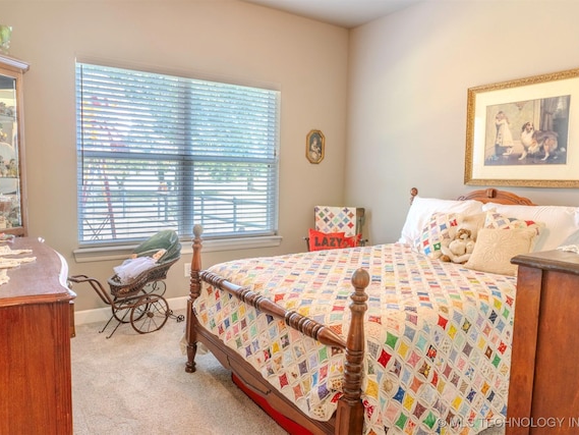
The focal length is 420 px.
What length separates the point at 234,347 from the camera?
90.5 inches

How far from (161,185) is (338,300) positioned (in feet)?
7.84

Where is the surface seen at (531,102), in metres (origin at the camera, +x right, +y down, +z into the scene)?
(1.76, -0.84, 3.05)

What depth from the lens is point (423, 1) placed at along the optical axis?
3.82 m

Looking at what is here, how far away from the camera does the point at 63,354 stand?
1.29 meters

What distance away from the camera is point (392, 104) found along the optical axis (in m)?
4.19

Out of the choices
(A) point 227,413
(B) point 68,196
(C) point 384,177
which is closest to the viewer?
(A) point 227,413

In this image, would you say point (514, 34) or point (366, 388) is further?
point (514, 34)

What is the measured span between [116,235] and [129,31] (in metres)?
1.70

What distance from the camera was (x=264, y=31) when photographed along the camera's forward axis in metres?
4.14

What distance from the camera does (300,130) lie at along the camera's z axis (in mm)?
4483

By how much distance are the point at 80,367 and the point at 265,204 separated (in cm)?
226

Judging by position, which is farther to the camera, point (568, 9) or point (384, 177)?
point (384, 177)

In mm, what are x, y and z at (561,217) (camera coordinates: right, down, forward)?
(1701, 0, 2624)

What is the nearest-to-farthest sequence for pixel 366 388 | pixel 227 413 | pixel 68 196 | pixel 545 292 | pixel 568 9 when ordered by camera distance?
pixel 545 292
pixel 366 388
pixel 227 413
pixel 568 9
pixel 68 196

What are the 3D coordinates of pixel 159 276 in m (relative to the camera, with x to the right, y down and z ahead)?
(-1.01, 0.46, 3.32)

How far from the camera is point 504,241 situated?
2.54 m

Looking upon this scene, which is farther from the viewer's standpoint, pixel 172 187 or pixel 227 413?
pixel 172 187

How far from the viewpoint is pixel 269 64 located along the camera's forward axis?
166 inches

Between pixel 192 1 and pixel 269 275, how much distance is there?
8.84 feet

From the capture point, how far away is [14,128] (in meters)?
2.88

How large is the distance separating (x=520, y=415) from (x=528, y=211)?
2170 mm

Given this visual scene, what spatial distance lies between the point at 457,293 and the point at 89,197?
2906mm
